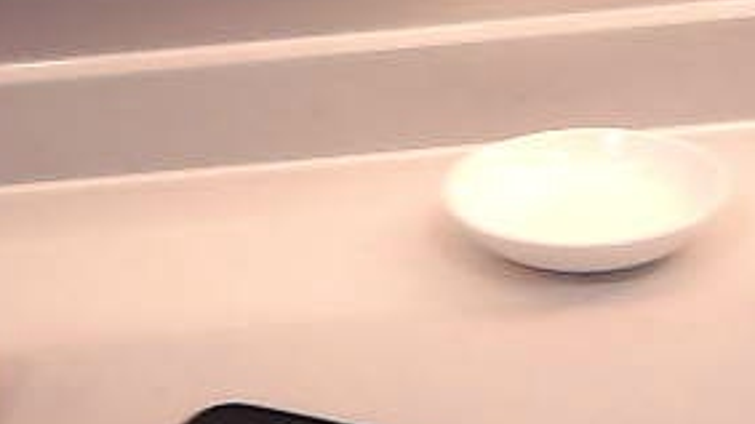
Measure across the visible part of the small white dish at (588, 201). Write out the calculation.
Real span: about 9.9 cm
Edge pixels: (444, 201), (726, 201)
Span in pixels = 726 - 444 = 282 px
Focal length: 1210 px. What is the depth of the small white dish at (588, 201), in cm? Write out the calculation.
Distance = focal length * real span / span in pixels = 1210 * 9.9 / 282 = 42.5 cm
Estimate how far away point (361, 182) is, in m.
0.510
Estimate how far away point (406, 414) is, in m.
0.349
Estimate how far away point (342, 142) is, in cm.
53.5
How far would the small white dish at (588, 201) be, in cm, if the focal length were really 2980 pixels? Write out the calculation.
Distance = focal length * real span / span in pixels = 2980 * 9.9 / 282 = 104.6 cm
